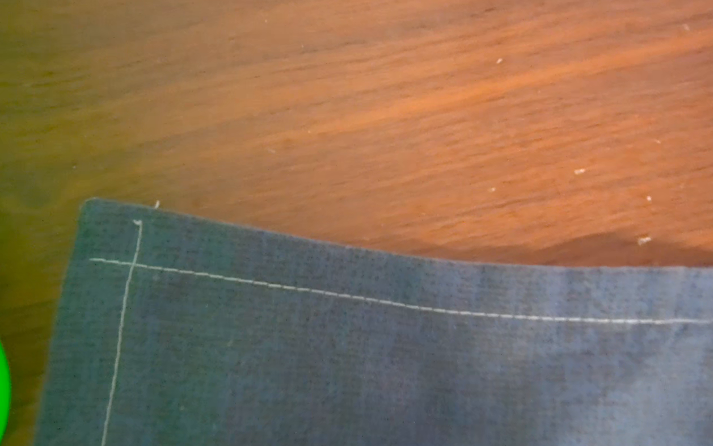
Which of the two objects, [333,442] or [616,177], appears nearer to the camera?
[333,442]

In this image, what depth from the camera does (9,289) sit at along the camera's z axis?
0.117m

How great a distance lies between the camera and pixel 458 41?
0.466ft

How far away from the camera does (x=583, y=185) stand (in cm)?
13.2

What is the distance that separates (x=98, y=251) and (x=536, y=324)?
0.140m

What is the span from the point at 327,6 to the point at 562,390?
145 mm

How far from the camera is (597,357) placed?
0.386 ft

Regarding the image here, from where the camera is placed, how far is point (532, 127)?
137 mm

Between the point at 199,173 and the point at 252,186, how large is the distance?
1.7 centimetres

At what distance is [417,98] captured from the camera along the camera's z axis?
13.7cm

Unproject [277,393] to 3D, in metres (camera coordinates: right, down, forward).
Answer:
(-0.024, 0.049, 0.114)

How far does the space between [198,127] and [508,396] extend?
5.08 inches

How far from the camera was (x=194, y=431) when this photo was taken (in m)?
0.111

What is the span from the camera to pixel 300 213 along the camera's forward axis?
0.416 feet

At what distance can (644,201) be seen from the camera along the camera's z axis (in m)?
0.132

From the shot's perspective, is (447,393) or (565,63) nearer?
(447,393)

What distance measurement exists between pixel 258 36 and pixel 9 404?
12.7cm

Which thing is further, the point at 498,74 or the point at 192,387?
the point at 498,74

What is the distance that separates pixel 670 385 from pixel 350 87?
142 mm

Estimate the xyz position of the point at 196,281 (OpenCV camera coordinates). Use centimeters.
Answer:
(-5.0, 1.8, 12.1)

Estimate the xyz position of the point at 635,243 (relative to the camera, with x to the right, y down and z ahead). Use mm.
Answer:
(98, 7, 128)
